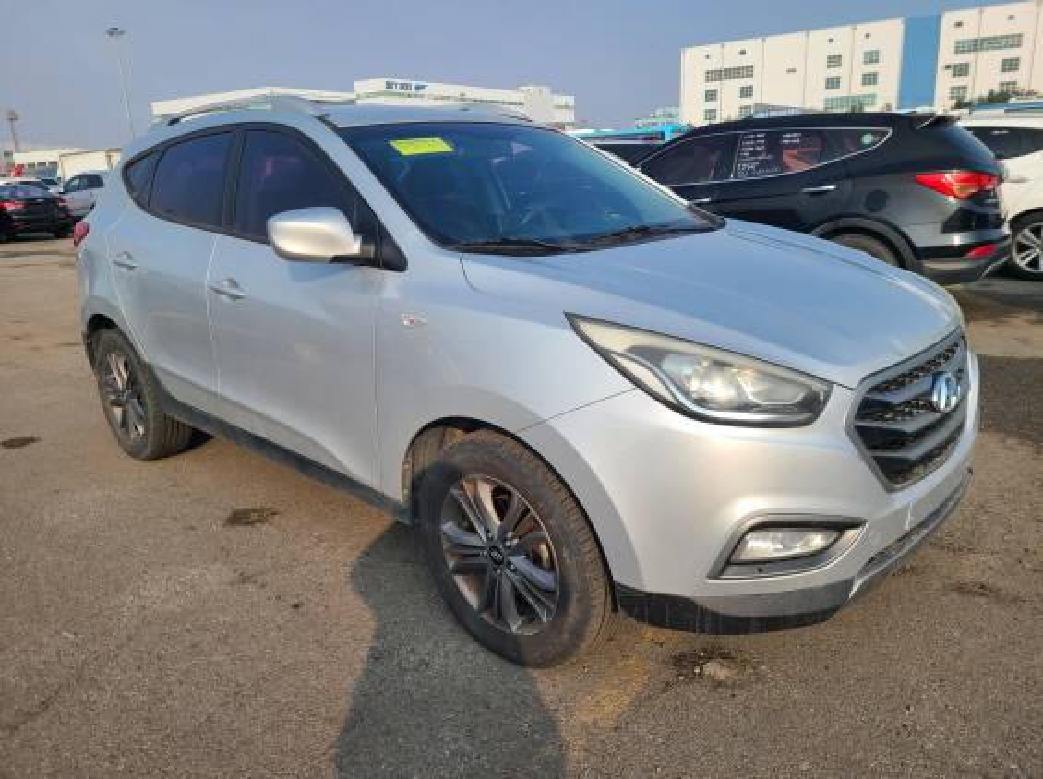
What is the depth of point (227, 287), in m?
2.809
